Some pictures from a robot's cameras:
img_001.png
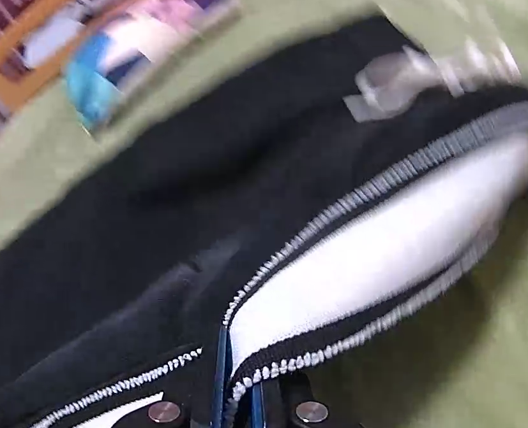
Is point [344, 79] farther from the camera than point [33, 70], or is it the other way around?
point [33, 70]
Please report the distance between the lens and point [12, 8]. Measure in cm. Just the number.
180
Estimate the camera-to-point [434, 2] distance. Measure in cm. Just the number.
40
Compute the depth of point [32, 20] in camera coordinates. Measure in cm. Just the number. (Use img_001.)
84
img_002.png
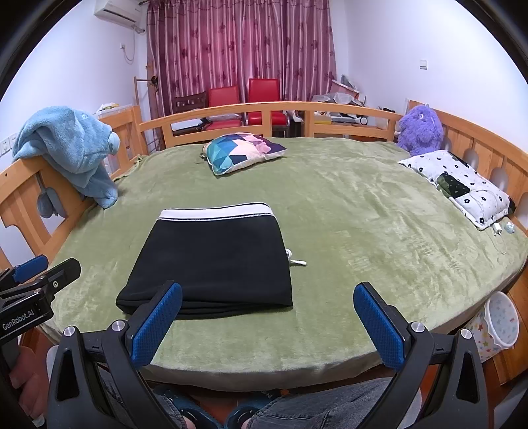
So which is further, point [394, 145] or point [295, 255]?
point [394, 145]
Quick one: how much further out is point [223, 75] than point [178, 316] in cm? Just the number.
160
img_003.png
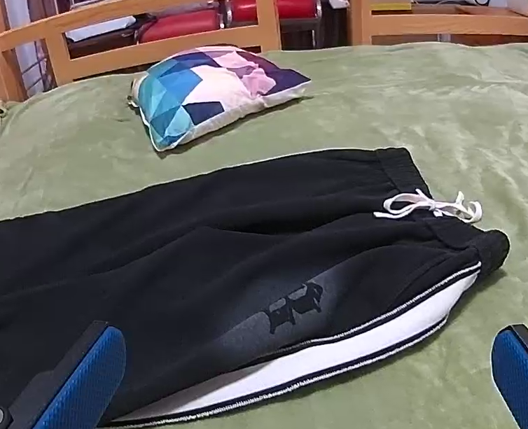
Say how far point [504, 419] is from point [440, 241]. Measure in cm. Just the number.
23
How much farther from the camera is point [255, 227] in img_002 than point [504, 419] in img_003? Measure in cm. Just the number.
13
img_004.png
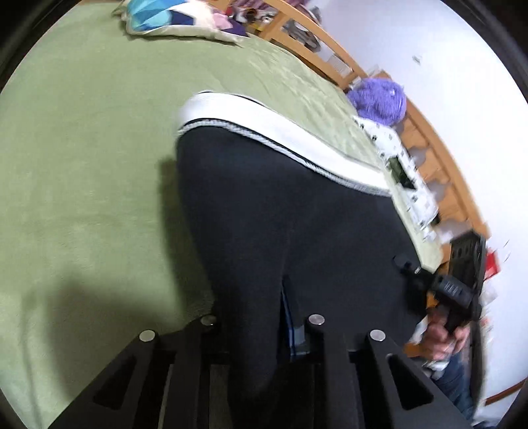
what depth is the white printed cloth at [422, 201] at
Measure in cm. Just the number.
71
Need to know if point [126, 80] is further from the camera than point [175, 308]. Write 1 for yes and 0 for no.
1
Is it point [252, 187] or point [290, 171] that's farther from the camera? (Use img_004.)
point [290, 171]
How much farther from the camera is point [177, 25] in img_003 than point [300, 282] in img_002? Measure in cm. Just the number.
145
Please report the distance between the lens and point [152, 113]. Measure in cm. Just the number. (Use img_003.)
84
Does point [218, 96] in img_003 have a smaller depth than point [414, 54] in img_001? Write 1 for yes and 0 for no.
0
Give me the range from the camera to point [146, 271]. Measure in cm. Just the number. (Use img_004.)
11
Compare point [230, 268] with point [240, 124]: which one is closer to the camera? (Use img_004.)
point [230, 268]
